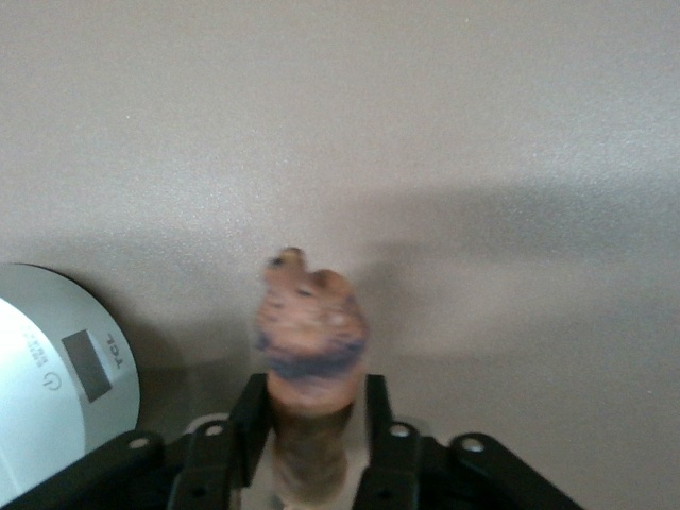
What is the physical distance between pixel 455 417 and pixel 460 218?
0.284 feet

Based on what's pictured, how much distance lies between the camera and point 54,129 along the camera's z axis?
17.9cm

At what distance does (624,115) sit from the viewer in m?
0.159

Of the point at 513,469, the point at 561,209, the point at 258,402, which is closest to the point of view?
the point at 513,469

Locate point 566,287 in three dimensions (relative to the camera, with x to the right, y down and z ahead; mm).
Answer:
(92, 12, 169)

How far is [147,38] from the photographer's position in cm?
17.1

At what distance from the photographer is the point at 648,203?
16.3 centimetres

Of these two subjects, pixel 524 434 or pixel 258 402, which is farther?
pixel 524 434

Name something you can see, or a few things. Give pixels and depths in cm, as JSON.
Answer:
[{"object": "container", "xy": [64, 377], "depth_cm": 15.4}, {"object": "lion statue", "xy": [310, 352], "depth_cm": 11.4}]

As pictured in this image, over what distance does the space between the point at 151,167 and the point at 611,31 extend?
0.193 m

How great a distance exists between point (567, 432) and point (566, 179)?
0.108 m

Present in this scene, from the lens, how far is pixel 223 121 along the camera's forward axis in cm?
17.3

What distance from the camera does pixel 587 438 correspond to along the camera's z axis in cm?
17.6

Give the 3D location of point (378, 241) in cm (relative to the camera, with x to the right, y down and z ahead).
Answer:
(1.5, -0.7, 17.3)

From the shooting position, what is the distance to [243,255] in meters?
0.179

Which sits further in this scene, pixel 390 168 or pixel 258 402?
pixel 390 168

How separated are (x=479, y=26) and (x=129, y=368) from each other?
20.8 centimetres

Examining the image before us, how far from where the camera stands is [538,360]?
0.570ft
